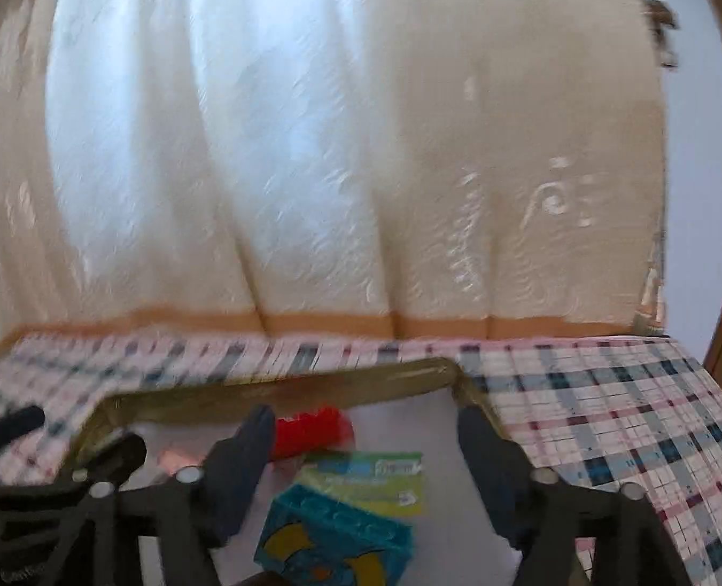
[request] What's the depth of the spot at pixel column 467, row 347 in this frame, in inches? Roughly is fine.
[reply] Approximately 13in.
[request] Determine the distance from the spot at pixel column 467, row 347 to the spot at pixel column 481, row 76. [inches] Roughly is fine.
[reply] Roughly 10in in a straight line.
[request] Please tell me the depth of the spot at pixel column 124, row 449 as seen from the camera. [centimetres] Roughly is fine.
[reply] Approximately 10cm.
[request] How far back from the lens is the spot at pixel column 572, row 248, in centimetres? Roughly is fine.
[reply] The camera is 28cm from the spot at pixel column 572, row 248.
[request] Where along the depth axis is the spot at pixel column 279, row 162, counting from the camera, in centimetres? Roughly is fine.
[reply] The depth is 28cm.
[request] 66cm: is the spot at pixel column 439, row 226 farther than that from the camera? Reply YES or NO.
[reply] NO
